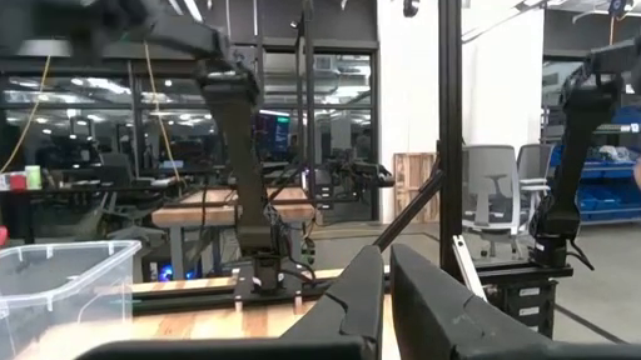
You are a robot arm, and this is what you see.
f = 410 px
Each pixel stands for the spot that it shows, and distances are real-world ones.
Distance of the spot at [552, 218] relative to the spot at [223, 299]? approx 713 mm
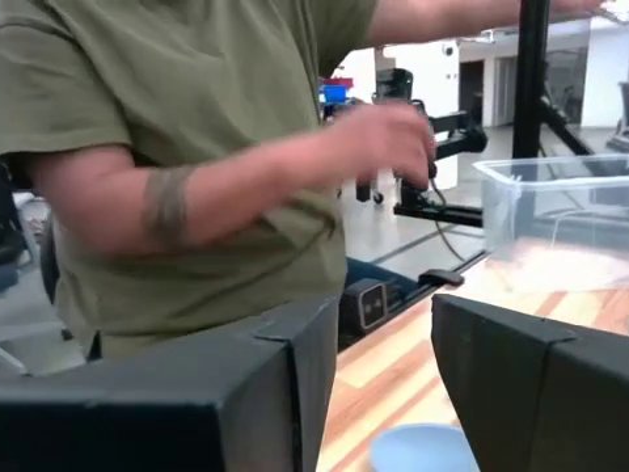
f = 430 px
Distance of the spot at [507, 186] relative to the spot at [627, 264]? approx 187 mm
